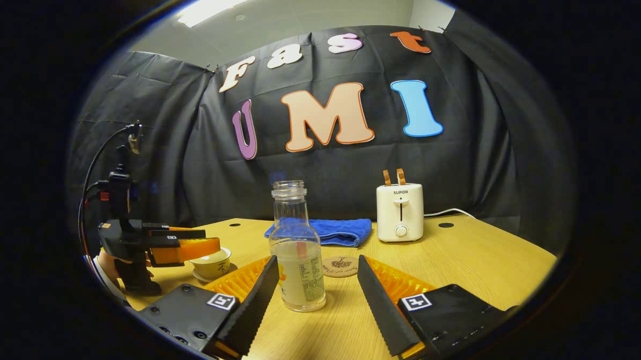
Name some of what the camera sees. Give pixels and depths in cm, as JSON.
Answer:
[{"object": "coaster", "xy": [340, 266], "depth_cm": 29.0}]

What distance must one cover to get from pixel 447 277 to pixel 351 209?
47.6cm

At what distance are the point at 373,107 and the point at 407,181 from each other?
34.3 centimetres

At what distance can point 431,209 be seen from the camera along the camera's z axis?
540 mm

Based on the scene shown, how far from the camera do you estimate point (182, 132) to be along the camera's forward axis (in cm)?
92.2

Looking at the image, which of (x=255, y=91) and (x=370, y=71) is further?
(x=255, y=91)

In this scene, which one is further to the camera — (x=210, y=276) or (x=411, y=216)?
(x=411, y=216)

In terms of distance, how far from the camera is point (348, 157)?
63.1 cm

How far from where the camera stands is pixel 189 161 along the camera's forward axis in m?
0.978

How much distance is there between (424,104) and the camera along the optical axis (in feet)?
1.692

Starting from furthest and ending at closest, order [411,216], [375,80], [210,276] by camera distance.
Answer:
[375,80], [411,216], [210,276]

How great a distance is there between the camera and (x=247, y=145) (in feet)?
2.590

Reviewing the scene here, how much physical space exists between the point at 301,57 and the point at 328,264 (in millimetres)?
1029

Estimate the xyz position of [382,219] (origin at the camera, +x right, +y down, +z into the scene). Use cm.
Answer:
(15.6, 11.1, 39.9)

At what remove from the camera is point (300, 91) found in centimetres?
67.7

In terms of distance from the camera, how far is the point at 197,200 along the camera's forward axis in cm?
97.6

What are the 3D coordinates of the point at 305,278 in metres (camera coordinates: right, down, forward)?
(-0.016, 0.118, 0.154)

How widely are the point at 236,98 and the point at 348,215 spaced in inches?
38.26
